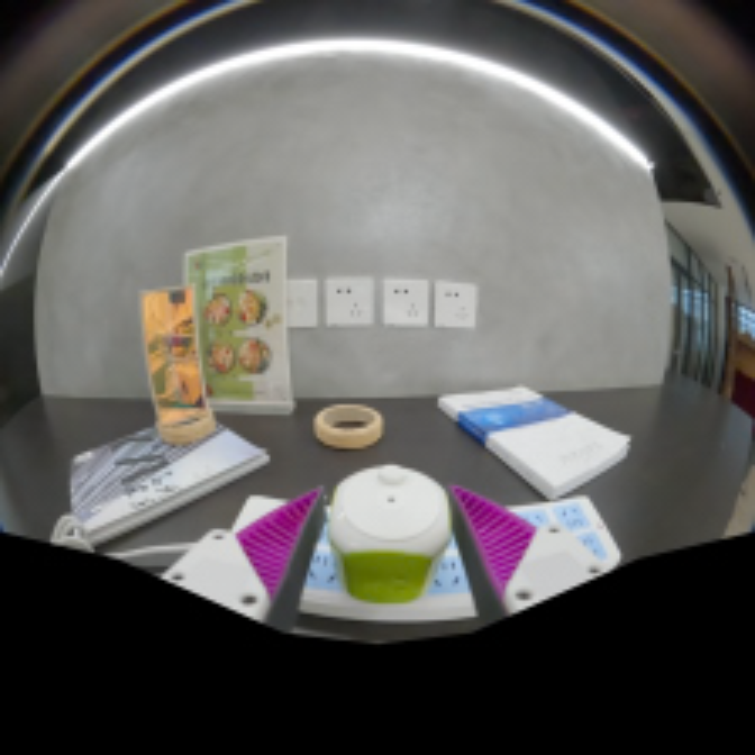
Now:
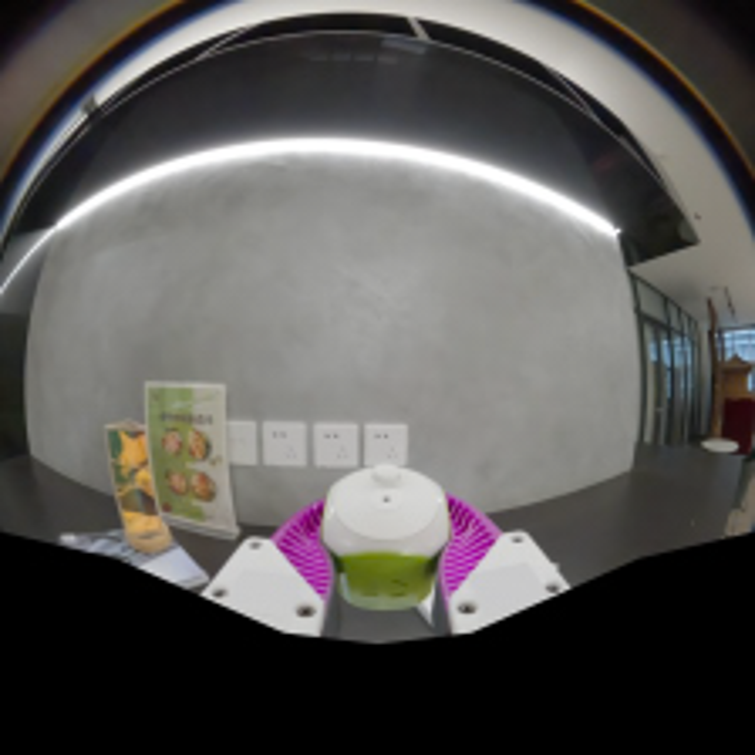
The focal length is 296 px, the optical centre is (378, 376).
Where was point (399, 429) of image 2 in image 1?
[469, 289]
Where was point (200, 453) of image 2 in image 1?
[253, 316]
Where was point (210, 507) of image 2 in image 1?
[262, 379]
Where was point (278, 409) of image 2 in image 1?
[342, 265]
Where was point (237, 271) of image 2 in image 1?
[294, 137]
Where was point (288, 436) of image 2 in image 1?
[353, 292]
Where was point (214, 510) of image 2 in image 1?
[266, 383]
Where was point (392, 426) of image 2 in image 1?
[463, 285]
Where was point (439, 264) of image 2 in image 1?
[500, 146]
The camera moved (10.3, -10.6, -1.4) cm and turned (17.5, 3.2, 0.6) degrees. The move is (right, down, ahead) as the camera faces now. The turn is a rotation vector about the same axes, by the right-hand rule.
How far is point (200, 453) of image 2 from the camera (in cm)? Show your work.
In image 1: (253, 316)
Lens distortion: too large to triangulate
Estimated depth ≈ 48.2 cm
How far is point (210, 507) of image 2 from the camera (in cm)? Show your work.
In image 1: (262, 379)
Lens distortion: too large to triangulate
Estimated depth ≈ 47.8 cm
